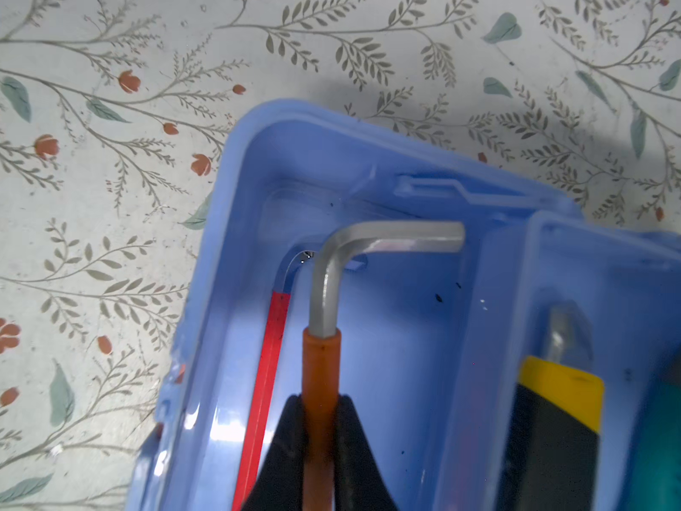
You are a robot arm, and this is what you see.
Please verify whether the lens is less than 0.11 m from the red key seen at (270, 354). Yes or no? No.
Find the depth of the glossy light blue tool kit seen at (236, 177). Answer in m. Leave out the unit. 0.096
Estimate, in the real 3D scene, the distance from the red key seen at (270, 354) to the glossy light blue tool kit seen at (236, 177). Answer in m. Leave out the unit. 0.101
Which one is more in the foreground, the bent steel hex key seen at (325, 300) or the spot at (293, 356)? bent steel hex key seen at (325, 300)
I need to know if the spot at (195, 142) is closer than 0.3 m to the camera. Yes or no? Yes.
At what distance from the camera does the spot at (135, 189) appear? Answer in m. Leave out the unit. 0.149
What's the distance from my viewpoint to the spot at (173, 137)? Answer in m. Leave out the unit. 0.154
